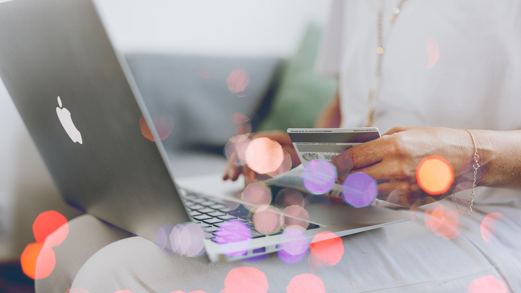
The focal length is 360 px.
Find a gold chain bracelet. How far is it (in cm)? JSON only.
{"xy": [475, 168], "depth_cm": 31.2}
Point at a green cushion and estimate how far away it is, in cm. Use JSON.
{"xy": [300, 89], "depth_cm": 80.3}
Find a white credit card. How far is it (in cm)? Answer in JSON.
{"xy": [321, 150], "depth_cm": 31.1}
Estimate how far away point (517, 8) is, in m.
0.347
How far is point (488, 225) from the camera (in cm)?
34.6
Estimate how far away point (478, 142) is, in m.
0.309
